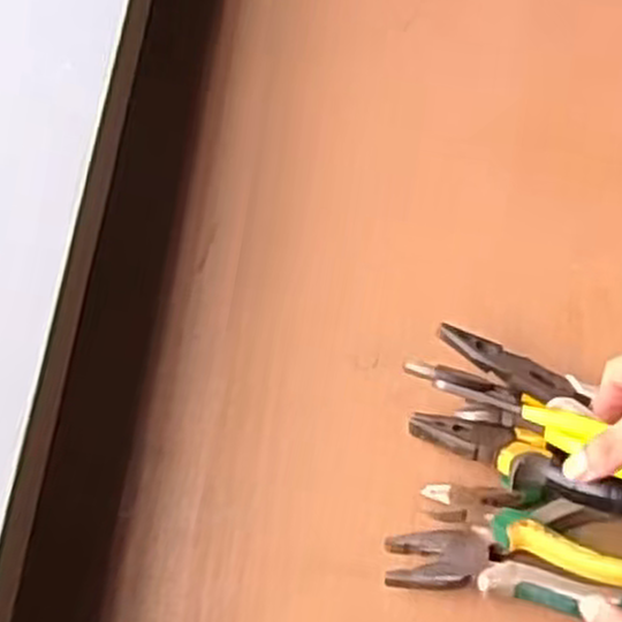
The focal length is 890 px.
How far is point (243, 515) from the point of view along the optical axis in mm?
580

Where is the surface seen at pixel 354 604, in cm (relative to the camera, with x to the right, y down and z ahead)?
(2.7, 17.5, 55.1)

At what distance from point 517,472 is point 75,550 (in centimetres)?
27.1

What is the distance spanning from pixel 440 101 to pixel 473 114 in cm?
2.9

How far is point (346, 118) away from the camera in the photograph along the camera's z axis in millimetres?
695

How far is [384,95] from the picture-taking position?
0.703 metres

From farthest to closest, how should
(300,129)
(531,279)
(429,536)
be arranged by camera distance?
(300,129) > (531,279) > (429,536)

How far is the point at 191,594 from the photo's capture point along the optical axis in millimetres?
561

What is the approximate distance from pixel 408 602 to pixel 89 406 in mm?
238

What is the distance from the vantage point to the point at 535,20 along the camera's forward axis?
73.4 cm

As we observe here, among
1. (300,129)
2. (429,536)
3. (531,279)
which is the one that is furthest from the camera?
(300,129)

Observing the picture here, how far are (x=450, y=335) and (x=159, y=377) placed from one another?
0.198m

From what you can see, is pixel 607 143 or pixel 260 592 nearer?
pixel 260 592

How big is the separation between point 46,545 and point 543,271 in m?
0.365

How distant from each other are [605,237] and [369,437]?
0.223m

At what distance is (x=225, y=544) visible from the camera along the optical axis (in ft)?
1.879

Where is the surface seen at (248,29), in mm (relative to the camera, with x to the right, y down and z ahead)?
(-50, -225, 708)

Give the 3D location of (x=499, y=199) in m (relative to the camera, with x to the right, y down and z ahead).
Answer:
(0.141, -0.083, 0.654)

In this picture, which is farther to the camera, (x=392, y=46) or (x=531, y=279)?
(x=392, y=46)

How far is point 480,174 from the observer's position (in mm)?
671

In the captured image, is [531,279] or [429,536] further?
[531,279]

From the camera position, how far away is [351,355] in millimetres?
615

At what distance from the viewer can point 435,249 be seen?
0.637m
